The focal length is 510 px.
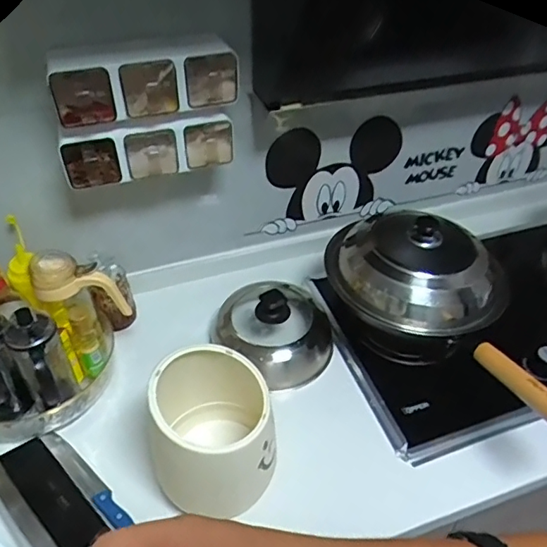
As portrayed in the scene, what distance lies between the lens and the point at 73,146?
2.379ft

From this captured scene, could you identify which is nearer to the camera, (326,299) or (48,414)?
(48,414)

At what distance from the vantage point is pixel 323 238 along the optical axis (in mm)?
1103

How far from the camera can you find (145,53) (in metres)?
0.69

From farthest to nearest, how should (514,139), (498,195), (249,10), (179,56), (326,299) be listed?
(498,195), (514,139), (326,299), (249,10), (179,56)

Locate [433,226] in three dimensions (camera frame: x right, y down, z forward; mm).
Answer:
(255, -75, 822)

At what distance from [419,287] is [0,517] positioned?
678mm

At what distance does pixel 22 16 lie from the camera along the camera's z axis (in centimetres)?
70.9

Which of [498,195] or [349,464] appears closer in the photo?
[349,464]

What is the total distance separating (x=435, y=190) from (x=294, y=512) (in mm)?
736

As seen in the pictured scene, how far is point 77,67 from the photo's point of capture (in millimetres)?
669

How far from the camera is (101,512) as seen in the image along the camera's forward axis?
711 mm

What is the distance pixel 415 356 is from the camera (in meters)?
0.92

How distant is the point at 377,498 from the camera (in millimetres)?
769

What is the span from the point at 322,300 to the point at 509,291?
1.108 ft

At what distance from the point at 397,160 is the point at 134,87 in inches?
22.42

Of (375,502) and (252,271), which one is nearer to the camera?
(375,502)

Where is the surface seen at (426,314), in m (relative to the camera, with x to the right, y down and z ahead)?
(0.234, 0.063, 0.788)

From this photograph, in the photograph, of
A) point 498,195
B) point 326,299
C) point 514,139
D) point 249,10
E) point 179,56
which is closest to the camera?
point 179,56

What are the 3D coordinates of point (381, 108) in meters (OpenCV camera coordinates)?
(0.230, -0.349, 1.091)

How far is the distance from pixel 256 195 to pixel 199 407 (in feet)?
1.40

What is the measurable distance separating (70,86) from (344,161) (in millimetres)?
526

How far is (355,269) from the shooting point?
846 millimetres
